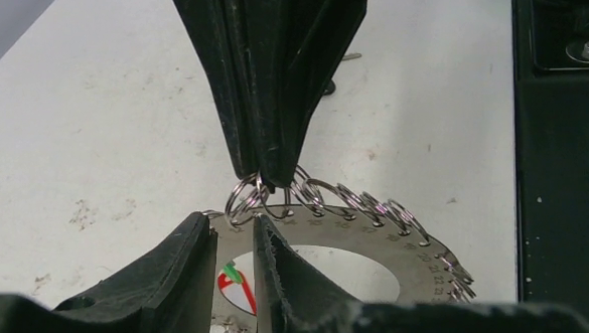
The estimated depth of the surface at (56,244) from the camera is 0.370 m.
Measured from the camera, the surface at (404,7) is 0.463 m away.
The distance separating the surface at (56,244) and the surface at (216,11) is roughly 0.330 m.
As far as I can tell, the surface at (438,176) is 0.326 m from the camera.
The surface at (516,137) is at a depth of 0.335 m.
The range from the camera to the surface at (216,11) is 0.127 m.
The scene depth at the surface at (580,285) is 0.261 m.
The camera's distance to the surface at (126,206) comes out to 0.378 m.
